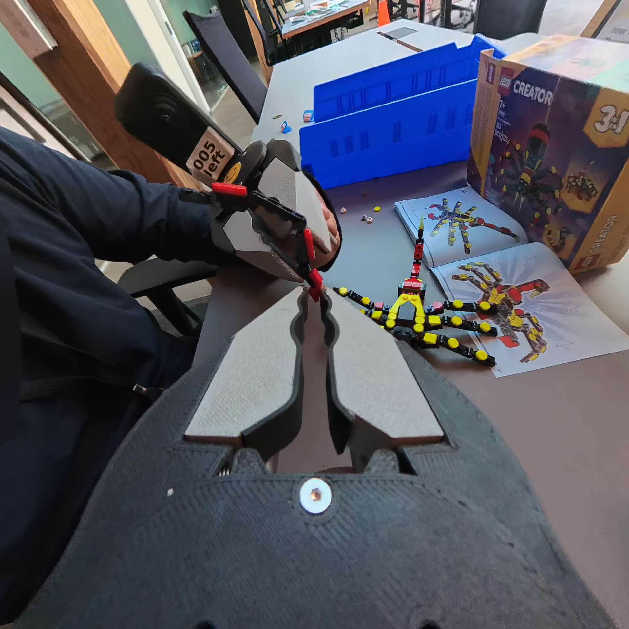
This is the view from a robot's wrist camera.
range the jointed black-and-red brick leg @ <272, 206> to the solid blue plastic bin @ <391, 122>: 34.4 centimetres
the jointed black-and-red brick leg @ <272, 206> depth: 12.9 centimetres
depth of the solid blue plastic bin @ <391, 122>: 36.6 centimetres
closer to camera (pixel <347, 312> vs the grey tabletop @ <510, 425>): pixel <347, 312>
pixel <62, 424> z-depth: 25.6 centimetres
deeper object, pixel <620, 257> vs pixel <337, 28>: pixel <337, 28>
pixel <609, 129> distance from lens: 16.9 centimetres
